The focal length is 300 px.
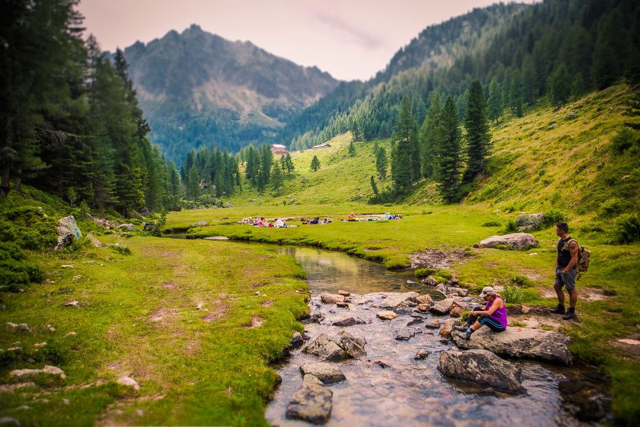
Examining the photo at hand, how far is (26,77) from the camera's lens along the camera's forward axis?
7820 mm

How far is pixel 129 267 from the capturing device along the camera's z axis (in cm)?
2611

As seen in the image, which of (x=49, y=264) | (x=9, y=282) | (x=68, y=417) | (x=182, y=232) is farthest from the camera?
(x=182, y=232)

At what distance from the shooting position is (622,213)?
2698 centimetres

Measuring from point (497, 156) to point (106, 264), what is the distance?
8018 centimetres

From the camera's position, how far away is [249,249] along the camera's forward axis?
134 feet

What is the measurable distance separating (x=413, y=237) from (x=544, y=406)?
103ft

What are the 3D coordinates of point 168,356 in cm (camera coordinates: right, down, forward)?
(-621, 588, 1224)

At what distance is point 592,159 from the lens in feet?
128

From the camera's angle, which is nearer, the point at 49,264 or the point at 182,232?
the point at 49,264

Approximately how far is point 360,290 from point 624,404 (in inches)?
641

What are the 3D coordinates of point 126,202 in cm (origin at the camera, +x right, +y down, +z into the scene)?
(-3824, -215, 5894)

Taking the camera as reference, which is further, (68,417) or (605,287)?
(605,287)

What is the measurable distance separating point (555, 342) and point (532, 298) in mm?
6145

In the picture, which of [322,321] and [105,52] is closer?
[105,52]

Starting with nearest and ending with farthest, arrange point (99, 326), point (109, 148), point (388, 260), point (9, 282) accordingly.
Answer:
point (109, 148)
point (99, 326)
point (9, 282)
point (388, 260)

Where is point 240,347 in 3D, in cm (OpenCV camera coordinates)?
(-363, 614, 1370)

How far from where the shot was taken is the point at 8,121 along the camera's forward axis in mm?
8195

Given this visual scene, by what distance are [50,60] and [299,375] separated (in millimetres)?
13374

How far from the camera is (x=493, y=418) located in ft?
31.3

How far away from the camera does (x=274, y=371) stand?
40.5 feet

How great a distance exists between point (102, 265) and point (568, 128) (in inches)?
3293

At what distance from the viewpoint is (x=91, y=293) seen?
714 inches
